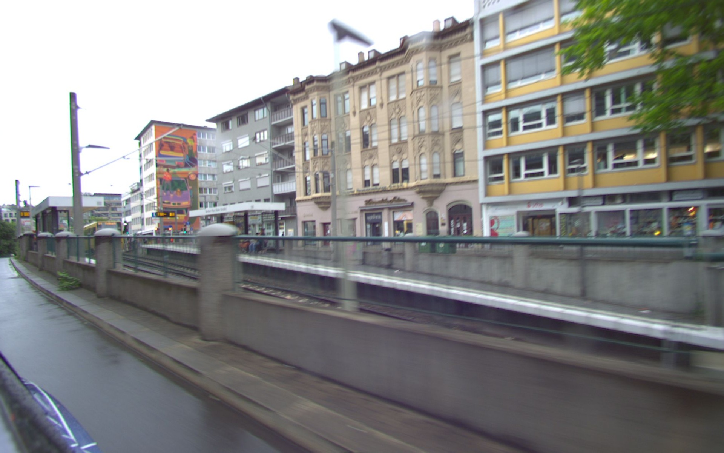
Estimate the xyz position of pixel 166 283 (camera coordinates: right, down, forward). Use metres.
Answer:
(-9.26, 2.77, 18.36)

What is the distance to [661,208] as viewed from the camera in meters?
22.9

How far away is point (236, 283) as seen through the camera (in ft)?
62.0

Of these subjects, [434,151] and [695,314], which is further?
[434,151]

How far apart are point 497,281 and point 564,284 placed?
2.18m

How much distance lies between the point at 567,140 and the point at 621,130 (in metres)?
2.88

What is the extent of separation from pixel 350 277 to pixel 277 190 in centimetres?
3105

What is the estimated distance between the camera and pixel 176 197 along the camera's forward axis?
73.3m

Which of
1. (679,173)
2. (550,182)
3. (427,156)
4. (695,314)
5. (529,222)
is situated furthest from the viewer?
(427,156)

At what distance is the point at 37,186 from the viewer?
2308 centimetres

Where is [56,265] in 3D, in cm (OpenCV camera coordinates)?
(-894, 118, 1122)

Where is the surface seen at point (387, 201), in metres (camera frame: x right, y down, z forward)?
(2.84, -2.05, 33.95)

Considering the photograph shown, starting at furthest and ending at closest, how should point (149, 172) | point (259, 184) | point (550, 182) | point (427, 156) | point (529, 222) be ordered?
point (149, 172) → point (259, 184) → point (427, 156) → point (529, 222) → point (550, 182)

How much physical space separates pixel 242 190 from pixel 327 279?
3484 centimetres

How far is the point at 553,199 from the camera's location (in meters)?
25.4

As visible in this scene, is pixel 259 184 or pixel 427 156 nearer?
pixel 427 156

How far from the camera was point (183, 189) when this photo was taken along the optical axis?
74.0m

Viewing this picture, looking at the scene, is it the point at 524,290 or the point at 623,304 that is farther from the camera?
the point at 524,290

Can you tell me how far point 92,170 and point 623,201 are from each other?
89.4 feet

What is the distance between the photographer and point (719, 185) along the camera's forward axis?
2077 cm

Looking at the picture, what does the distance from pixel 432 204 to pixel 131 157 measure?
22996 mm

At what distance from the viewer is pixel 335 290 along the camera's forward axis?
54.5 feet

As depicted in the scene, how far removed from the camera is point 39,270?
570 inches
